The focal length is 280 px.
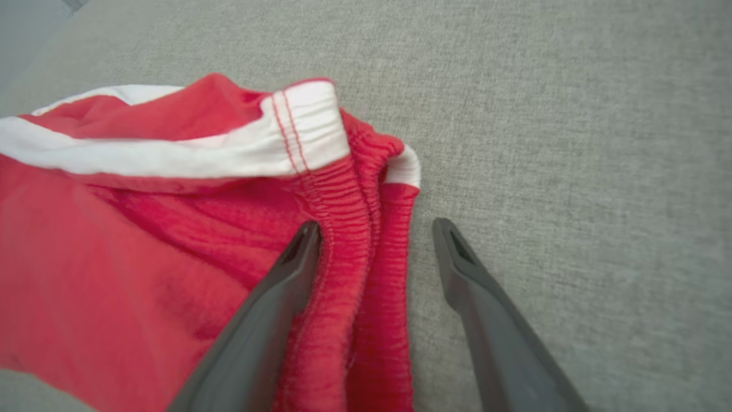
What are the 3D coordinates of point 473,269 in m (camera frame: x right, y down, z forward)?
(0.030, 0.018, 0.080)

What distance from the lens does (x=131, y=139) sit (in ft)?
0.36

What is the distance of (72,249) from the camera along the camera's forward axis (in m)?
0.13

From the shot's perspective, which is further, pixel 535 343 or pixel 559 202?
pixel 559 202

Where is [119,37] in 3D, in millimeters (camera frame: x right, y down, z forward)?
(-213, -144, 231)

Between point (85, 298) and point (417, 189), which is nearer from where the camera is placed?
point (417, 189)

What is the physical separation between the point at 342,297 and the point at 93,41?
0.35 m

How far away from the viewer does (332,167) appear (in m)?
0.08

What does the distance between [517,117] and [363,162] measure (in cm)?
6.3

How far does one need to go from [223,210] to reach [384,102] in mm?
82

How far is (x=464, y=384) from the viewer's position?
8.2 cm

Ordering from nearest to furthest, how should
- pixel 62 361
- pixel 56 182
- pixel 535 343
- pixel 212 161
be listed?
pixel 535 343, pixel 212 161, pixel 62 361, pixel 56 182

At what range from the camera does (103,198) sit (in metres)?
0.13

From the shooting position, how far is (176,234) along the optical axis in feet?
0.38

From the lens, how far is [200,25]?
197 mm

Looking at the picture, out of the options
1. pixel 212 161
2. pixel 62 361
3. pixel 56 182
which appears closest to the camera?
pixel 212 161

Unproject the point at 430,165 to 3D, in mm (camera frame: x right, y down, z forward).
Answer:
(24, -15, 107)

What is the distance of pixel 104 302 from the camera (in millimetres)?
117

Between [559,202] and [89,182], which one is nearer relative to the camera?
[559,202]

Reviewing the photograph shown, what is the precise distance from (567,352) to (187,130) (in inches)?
5.60

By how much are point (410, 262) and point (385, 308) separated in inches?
0.70

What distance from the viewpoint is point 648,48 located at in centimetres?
10.4
